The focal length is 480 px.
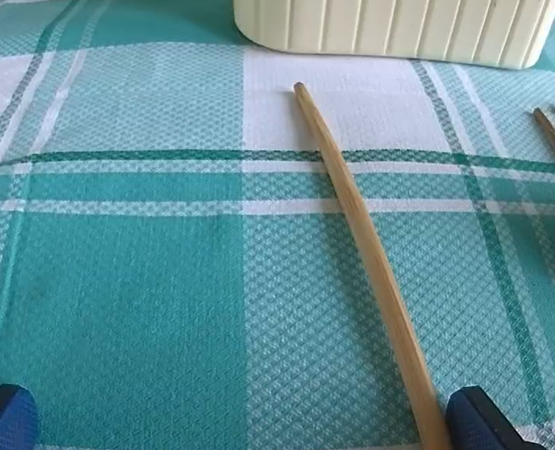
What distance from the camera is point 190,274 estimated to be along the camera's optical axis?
0.13 meters

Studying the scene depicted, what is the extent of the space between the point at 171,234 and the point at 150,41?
11.6cm

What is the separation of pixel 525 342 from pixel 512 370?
1.1 centimetres

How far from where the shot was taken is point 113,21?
22.1cm

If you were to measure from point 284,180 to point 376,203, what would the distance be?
0.03 meters

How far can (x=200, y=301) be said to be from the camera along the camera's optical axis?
126 mm

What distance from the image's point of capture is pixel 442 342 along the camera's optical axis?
0.12 meters

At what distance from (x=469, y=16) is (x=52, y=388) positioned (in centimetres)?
21.4

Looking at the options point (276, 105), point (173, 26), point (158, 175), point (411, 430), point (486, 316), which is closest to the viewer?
point (411, 430)

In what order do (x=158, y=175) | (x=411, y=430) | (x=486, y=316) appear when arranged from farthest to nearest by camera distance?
1. (x=158, y=175)
2. (x=486, y=316)
3. (x=411, y=430)

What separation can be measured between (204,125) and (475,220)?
9.9 cm

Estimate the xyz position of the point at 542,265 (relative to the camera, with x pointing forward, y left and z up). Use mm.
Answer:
(141, -86, -12)

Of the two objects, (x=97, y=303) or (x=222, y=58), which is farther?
(x=222, y=58)

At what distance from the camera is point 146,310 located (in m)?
0.12

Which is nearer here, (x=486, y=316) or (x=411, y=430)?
(x=411, y=430)

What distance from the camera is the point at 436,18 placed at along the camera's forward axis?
0.19 metres

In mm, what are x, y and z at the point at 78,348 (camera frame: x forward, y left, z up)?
(115, 51, -31)

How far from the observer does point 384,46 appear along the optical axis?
203mm

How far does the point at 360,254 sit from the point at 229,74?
0.10m

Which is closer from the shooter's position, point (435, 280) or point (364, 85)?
point (435, 280)

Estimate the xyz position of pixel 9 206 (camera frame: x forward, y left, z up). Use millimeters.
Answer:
(142, 87, 7)

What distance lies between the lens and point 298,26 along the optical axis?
19.4 cm

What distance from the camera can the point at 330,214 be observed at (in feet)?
0.49
